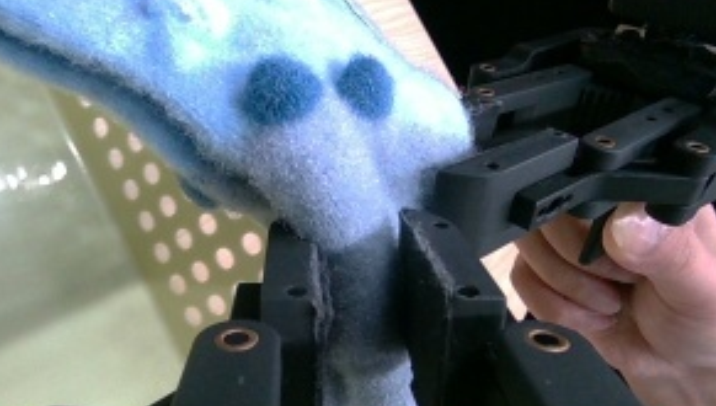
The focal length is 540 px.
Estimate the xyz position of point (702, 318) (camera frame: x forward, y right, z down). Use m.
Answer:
(0.184, 0.113, 0.038)

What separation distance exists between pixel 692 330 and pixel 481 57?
586 mm

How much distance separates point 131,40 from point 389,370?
2.67 inches

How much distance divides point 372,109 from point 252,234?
11.1 cm

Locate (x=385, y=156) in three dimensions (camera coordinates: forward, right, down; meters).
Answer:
(0.105, 0.005, -0.009)

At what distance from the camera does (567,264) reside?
195 millimetres

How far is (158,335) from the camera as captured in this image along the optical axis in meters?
0.23

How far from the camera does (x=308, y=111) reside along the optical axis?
0.285 ft

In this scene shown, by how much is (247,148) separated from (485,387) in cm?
4.9

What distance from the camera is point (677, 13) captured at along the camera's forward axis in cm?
17.8

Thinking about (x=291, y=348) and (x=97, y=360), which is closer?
(x=291, y=348)

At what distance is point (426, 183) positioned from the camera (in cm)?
11.5

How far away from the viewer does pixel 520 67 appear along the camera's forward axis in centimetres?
18.5

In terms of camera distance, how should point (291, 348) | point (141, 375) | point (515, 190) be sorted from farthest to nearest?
1. point (141, 375)
2. point (515, 190)
3. point (291, 348)

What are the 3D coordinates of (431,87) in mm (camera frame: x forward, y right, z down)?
(116, 15, -24)

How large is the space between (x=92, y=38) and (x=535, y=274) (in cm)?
17.7

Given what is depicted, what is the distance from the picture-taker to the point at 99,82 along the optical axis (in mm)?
79

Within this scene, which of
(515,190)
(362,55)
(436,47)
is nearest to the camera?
(362,55)

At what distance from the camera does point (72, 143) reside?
230 mm

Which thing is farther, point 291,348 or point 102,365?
point 102,365

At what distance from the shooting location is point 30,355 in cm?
18.5

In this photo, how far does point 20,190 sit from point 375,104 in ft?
0.58
